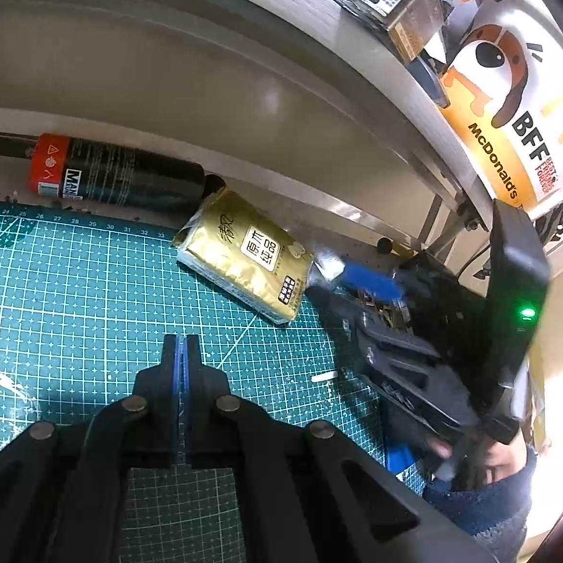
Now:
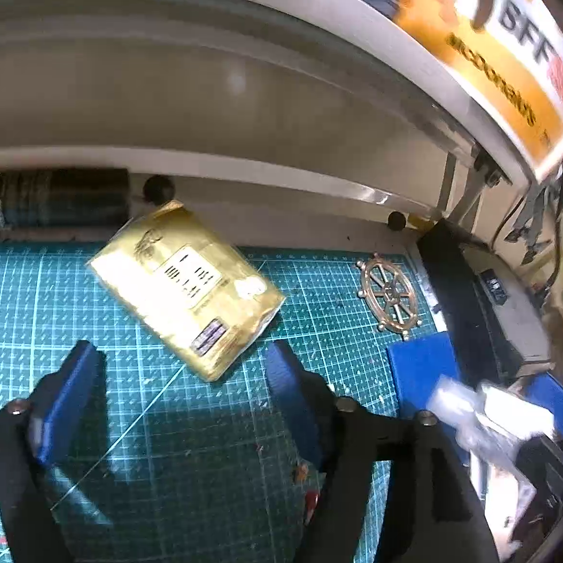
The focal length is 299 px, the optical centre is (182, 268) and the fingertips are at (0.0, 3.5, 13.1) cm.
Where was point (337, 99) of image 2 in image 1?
[348, 130]
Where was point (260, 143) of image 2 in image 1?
[273, 154]
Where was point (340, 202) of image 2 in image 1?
[341, 221]
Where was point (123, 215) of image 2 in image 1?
[190, 204]
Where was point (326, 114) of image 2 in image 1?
[335, 140]
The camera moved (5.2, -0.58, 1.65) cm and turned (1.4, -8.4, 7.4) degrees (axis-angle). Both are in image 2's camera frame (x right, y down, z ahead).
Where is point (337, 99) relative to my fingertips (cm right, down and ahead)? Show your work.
Same point in image 1: (348, 130)
Lens distortion: too large to triangulate
Estimated depth: about 17.8 cm
Right of the camera: about 11.7 cm
Down from the camera: about -12.9 cm
From the fingertips = (right, down, depth) - fingertips = (11.7, -12.9, 17.8) - (0.0, 3.5, 13.1) = (11.7, -16.4, 4.7) cm
Would the fingertips close on that exact spot? no
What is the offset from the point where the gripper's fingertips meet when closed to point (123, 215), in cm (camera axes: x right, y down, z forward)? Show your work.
Same point in image 1: (190, 204)
Lens distortion: small
With the camera's turn undone = (190, 204) rotated by (-1.4, 8.4, -7.4) degrees = (226, 207)
Shift in x = 226 - 123 = 103 px
Pixels from centre = 226 - 182 = 44 px
Depth = (focal length * move right - pixels from centre * move ahead) / shift = (299 * 5.2 - 44 * 1.65) / 103 = (1554.8 - 72.6) / 103 = 1482.2 / 103 = 14.4 cm
Right of the camera: about -2.9 cm
Down from the camera: about -2.7 cm
From the fingertips = (right, down, depth) - fingertips = (-2.9, -2.7, 14.4) - (0.0, 3.5, 13.1) = (-2.9, -6.2, 1.3) cm
Would the fingertips close on that exact spot? no
